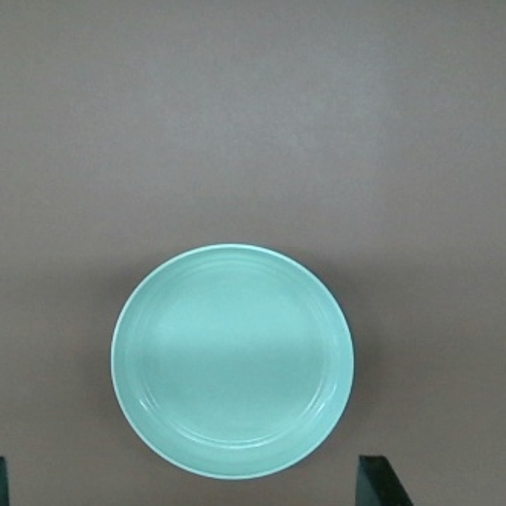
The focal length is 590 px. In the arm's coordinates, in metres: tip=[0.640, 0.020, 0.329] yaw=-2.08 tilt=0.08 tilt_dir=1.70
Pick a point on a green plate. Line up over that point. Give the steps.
Green plate: pixel (232, 360)
Where the gripper would land: (233, 268)
Offset right in the image ≈ -0.001 m
Offset up in the image ≈ -0.080 m
Image right, in the arm's axes = (cos(yaw), sin(yaw)) = (cos(-2.08), sin(-2.08)) = (-0.487, -0.873)
Image up, in the arm's axes = (-sin(yaw), cos(yaw)) = (0.873, -0.487)
Move = offset right · image right + offset up · image up = -0.001 · (-0.487, -0.873) + (-0.080) · (0.873, -0.487) = (-0.069, 0.040) m
New position = tip + move = (0.640, 0.020) + (-0.069, 0.040) = (0.571, 0.060) m
Length of the move = √((-0.069)² + 0.040²) = 0.080 m
Lined up before the move (within 0.02 m)? 0.080 ≥ 0.02, so no
